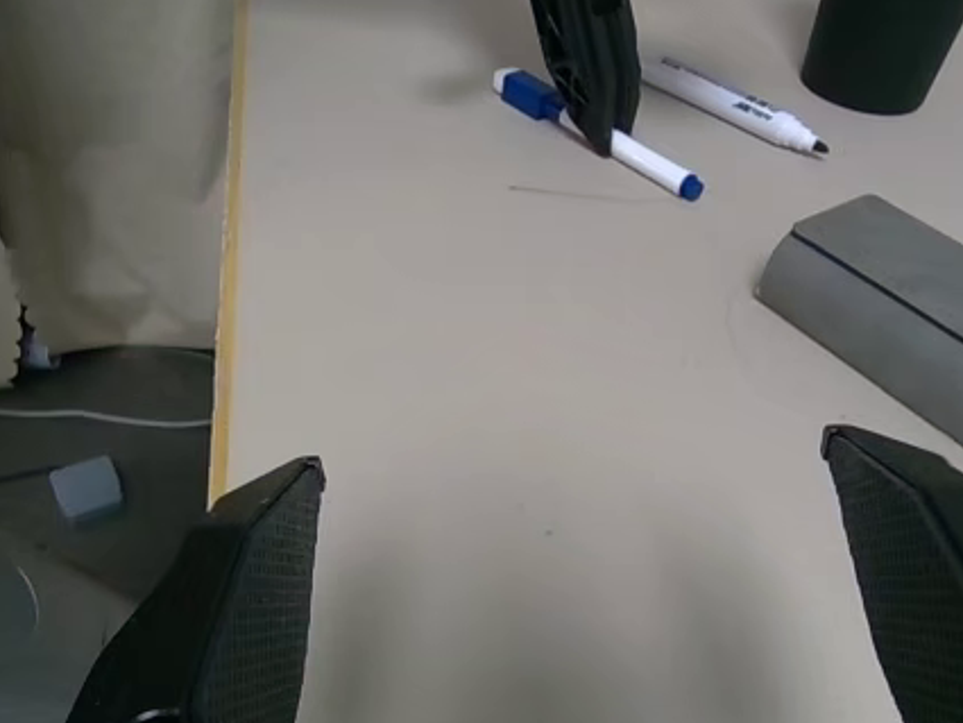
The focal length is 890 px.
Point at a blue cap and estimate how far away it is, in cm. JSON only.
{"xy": [526, 91], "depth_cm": 36.5}
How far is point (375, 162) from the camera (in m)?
0.330
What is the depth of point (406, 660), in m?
0.196
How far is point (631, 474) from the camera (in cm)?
24.3
